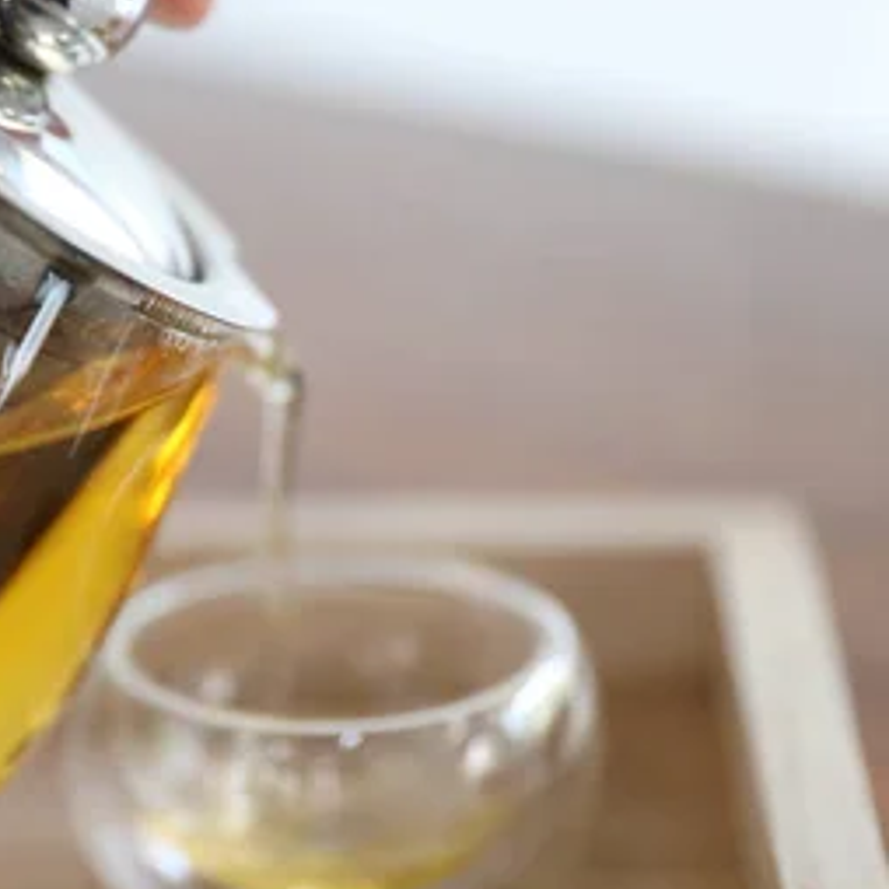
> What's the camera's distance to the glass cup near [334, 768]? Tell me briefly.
The distance between the lens and the glass cup near [334, 768] is 51.6 cm.
